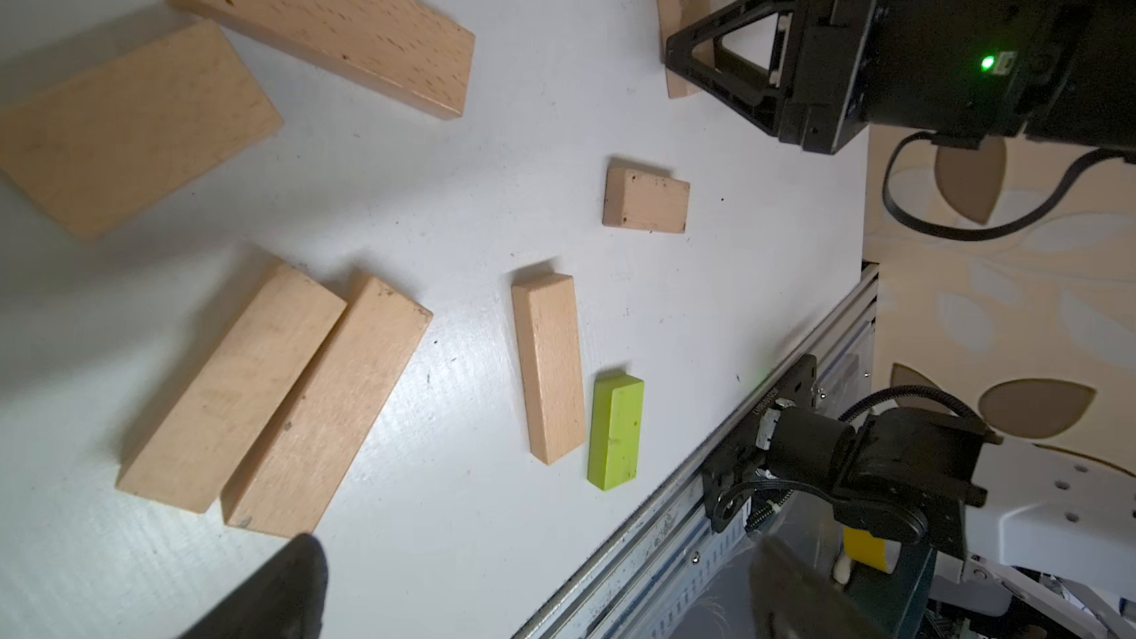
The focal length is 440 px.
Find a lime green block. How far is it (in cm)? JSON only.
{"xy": [617, 393], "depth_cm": 25.3}
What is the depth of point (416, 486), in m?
0.195
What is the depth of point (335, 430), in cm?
15.7
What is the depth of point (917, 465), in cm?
30.8
